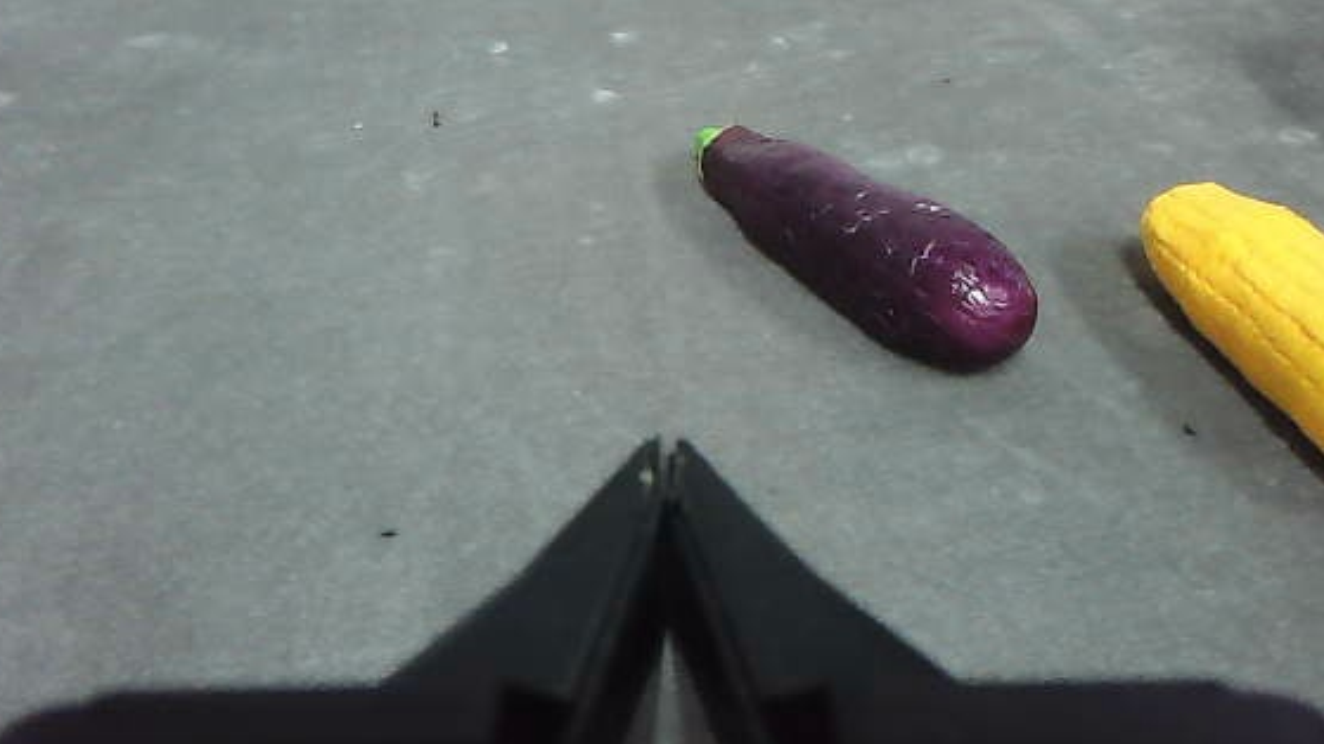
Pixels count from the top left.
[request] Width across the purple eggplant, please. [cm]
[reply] Around 4.2 centimetres.
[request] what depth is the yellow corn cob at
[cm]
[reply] Around 28.7 centimetres.
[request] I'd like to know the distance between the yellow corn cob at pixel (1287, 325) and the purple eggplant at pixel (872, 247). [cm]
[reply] Around 11.1 centimetres.
